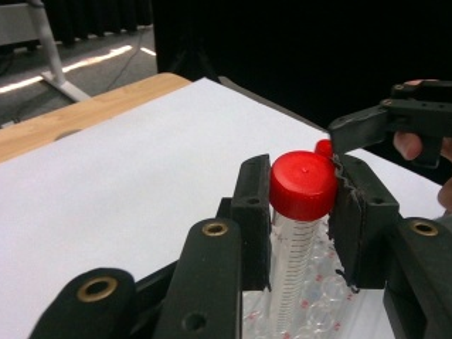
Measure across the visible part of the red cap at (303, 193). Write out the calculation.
Actual size ≈ 2.0 cm
Edges: (303, 151), (303, 220)
Apparent size = 220 − 151 = 69 px
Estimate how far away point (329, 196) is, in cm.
8.3
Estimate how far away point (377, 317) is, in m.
0.277
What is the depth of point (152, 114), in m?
0.463
